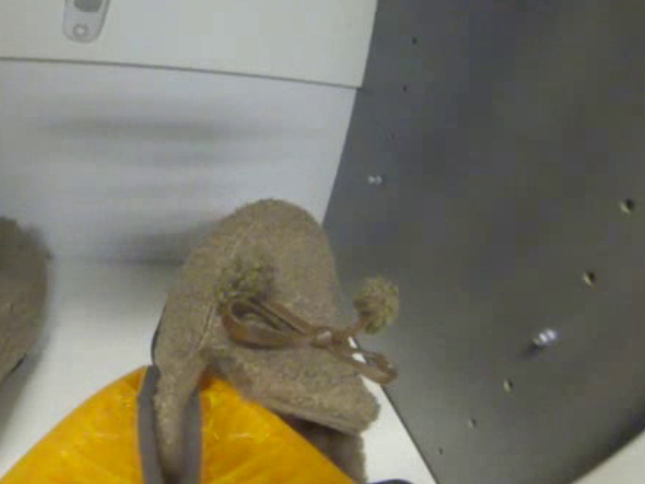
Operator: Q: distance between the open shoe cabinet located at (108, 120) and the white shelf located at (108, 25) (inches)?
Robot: ~2.7 inches
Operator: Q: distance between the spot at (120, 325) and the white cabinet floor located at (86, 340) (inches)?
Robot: ~1.0 inches
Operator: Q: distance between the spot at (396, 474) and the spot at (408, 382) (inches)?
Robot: ~2.3 inches
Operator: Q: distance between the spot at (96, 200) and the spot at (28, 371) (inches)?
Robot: ~5.4 inches
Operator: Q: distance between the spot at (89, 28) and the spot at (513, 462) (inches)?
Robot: ~12.9 inches
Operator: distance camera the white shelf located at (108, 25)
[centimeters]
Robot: ~22.5 centimeters
